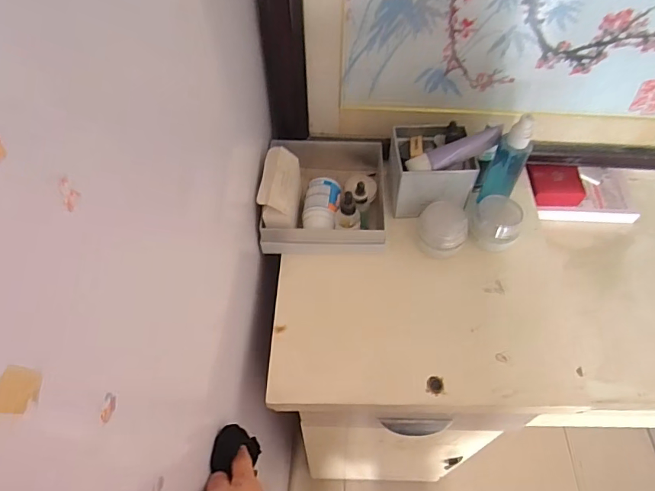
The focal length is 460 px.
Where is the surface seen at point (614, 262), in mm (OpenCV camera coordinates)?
(456, 27, 704)

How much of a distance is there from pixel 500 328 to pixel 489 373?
0.062 meters

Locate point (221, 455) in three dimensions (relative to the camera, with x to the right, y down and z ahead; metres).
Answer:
(-0.101, 0.201, 0.451)

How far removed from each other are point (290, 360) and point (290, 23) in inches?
16.03

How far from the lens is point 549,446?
117.7cm

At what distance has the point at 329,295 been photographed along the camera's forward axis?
62.1cm

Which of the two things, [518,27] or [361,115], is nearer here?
[518,27]

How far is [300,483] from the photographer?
1.200 metres

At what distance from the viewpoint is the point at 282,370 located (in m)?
0.553

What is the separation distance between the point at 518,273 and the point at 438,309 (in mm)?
127

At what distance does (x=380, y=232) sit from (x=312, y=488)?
2.889 ft

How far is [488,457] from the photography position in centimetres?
118.4

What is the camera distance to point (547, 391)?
0.523 m

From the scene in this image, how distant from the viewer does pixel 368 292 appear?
2.040 feet

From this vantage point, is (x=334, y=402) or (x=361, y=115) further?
(x=361, y=115)

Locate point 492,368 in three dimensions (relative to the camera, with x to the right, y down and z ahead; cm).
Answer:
(19.8, 14.8, 54.3)

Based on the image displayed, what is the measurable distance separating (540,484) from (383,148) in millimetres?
1011

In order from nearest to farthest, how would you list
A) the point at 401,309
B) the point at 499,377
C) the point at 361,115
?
the point at 499,377 → the point at 401,309 → the point at 361,115

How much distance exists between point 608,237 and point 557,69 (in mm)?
319

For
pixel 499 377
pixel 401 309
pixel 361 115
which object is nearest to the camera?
pixel 499 377

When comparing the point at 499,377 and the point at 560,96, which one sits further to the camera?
the point at 560,96

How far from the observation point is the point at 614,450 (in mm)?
1232

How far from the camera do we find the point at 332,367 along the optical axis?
0.559m
